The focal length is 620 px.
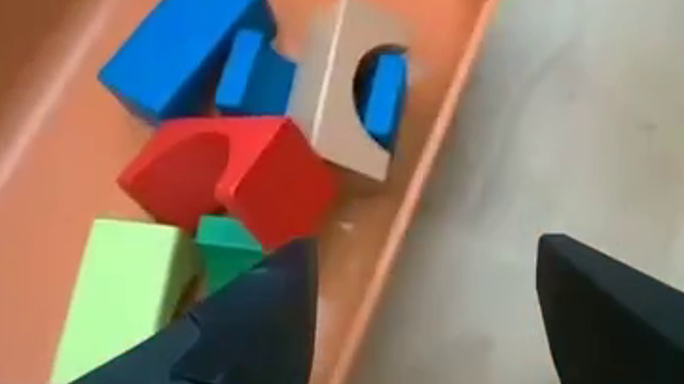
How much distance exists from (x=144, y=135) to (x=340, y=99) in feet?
0.29

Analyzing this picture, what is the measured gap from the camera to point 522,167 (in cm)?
22.4

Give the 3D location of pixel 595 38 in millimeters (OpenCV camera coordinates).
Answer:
(102, -61, 238)

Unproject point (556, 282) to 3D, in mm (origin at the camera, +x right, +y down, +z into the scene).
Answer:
(34, 15, 97)

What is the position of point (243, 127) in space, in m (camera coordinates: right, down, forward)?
(-0.029, -0.019, 0.181)

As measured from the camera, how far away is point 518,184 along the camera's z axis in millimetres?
222

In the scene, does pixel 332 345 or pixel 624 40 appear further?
pixel 624 40

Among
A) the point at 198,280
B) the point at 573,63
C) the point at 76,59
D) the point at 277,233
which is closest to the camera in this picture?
the point at 277,233

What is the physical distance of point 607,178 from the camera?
219 mm

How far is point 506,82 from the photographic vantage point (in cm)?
23.6

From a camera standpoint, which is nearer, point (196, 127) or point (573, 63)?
point (196, 127)

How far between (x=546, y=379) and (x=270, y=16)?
165mm

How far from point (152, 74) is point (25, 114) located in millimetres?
69

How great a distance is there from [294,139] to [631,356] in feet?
0.39

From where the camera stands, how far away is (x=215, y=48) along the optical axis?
8.58 inches

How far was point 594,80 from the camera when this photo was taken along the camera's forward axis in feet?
0.76

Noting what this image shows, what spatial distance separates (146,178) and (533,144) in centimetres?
13.8

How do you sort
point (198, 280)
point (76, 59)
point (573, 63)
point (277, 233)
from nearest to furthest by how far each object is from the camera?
1. point (277, 233)
2. point (198, 280)
3. point (573, 63)
4. point (76, 59)

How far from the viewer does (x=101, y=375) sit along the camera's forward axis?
6.4 centimetres

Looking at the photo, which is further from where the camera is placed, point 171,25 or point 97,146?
point 97,146

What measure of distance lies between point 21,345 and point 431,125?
16.5 cm

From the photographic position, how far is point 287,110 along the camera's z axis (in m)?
0.21

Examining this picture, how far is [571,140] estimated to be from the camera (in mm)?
225
